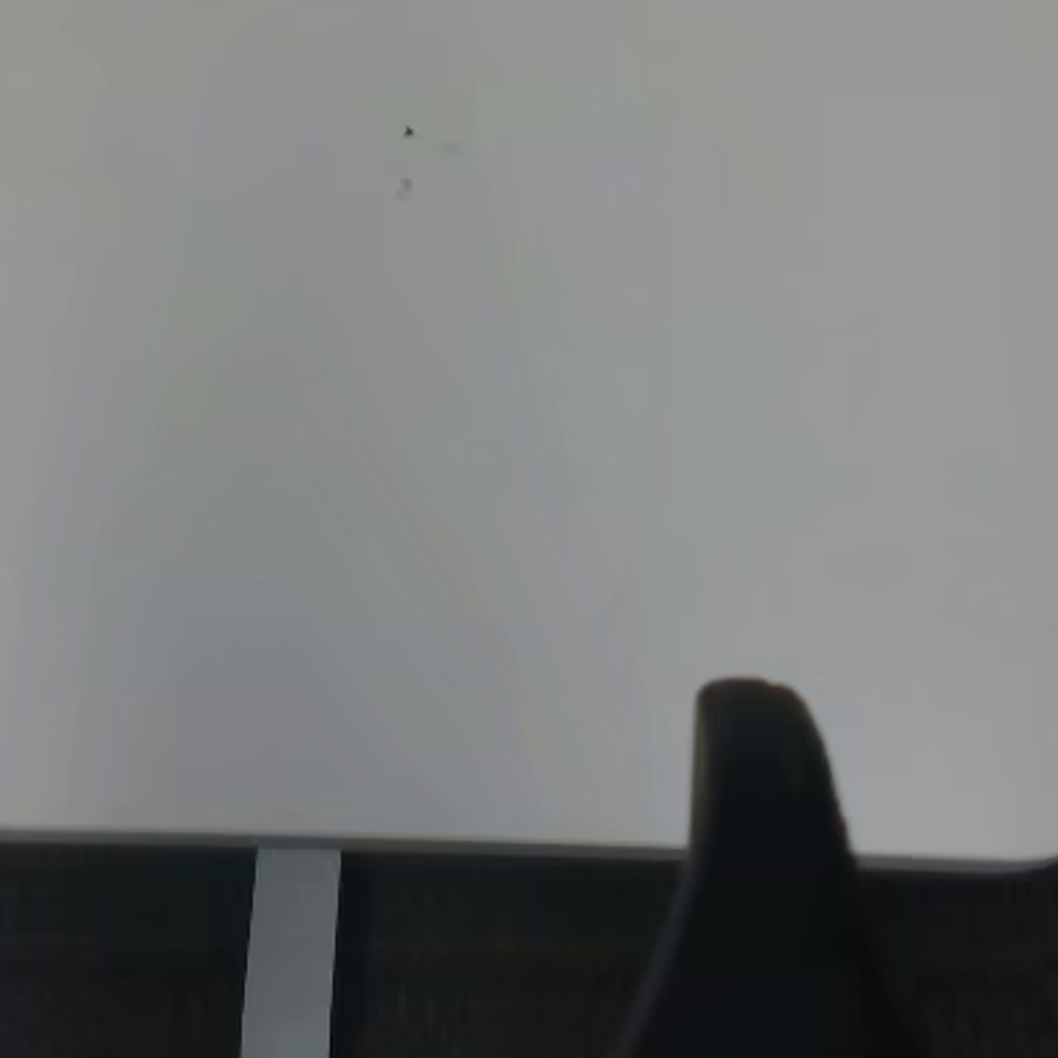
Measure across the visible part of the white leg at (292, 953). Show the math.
Actual size: about 6.2 cm
Edges: (249, 951), (334, 956)
Size in the image = sqrt((334 - 249)^2 + (956 - 951)^2) = 85 px
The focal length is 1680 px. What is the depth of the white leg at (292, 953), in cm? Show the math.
Distance from the camera = focal length * actual size / size in the image = 1680 * 6.2 / 85 = 122.5 cm
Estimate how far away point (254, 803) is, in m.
0.452
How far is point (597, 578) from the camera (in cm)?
48.4
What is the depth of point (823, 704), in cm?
46.7
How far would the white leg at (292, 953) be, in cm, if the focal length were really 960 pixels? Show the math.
Distance from the camera = focal length * actual size / size in the image = 960 * 6.2 / 85 = 70.0 cm
